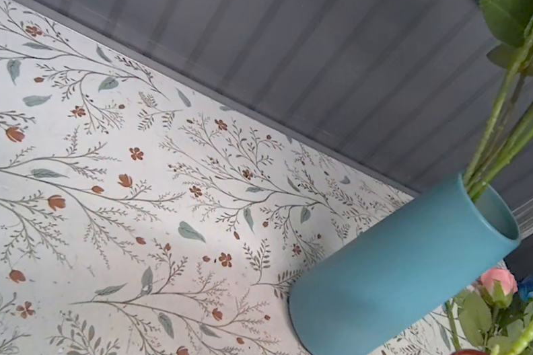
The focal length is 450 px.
Would the left arm have the shorter reach to the blue vase, if arms stood at the photo's left and right edges? Answer in JSON.
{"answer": "no"}
Measuring x from the photo's centre, increasing to the left, is the blue vase's horizontal error positive or negative? Answer in JSON.
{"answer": "negative"}
